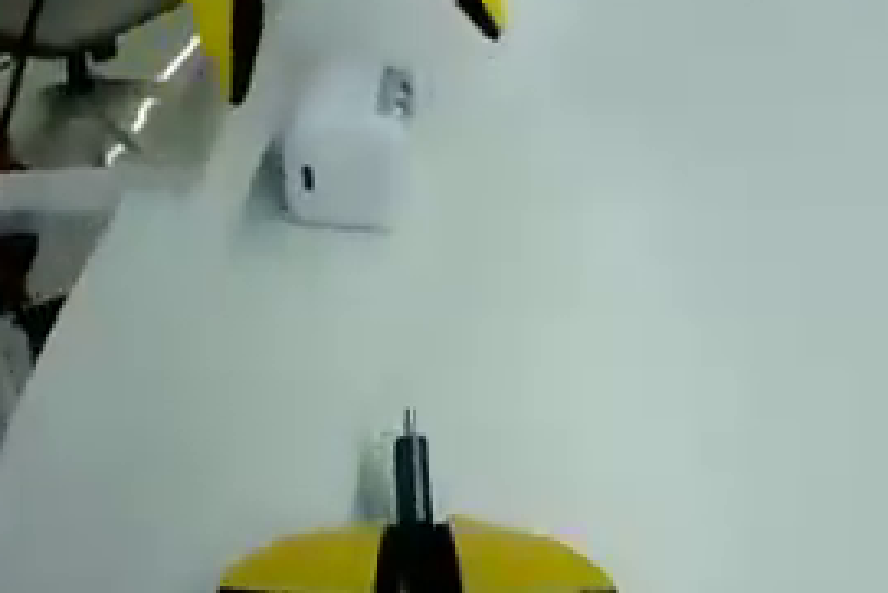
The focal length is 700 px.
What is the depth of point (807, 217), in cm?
24.4
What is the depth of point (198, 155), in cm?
23.5
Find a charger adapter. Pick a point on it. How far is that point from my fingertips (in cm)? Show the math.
Where the fingertips would meet: pixel (472, 510), depth ≈ 12.8 cm
Charger adapter: pixel (348, 152), depth ≈ 18.9 cm
Forward = object depth − fingertip depth = 18.9 − 12.8 = 6.1 cm
Right of the fingertips ≈ -2.9 cm
Down from the fingertips ≈ -7.6 cm
Straight-line distance = √(forward² + right² + down²) = √(6.1² + (-2.9)² + (-7.6)²) = 10.2 cm
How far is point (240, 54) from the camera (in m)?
0.215
